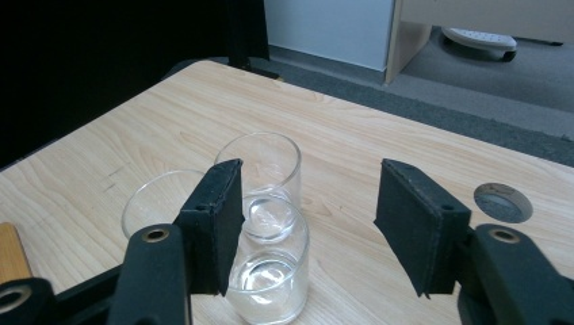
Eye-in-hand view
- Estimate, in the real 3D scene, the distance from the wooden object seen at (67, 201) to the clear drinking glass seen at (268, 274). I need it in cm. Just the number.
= 27.2
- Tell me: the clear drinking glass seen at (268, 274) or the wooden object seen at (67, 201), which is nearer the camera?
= clear drinking glass
